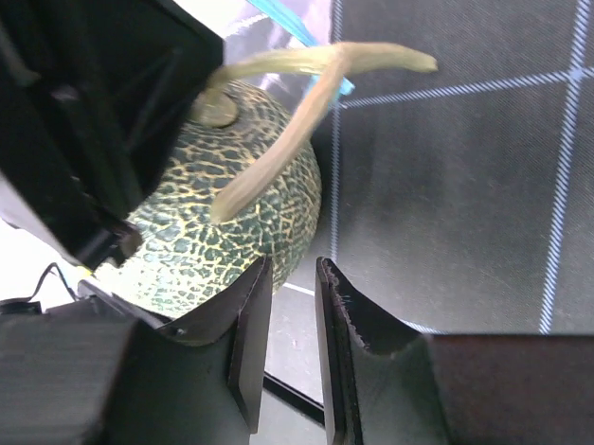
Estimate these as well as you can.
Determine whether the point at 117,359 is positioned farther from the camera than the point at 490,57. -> no
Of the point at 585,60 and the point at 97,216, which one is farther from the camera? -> The point at 585,60.
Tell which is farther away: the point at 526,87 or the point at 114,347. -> That would be the point at 526,87.
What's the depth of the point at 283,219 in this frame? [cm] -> Estimated at 15.8 cm.
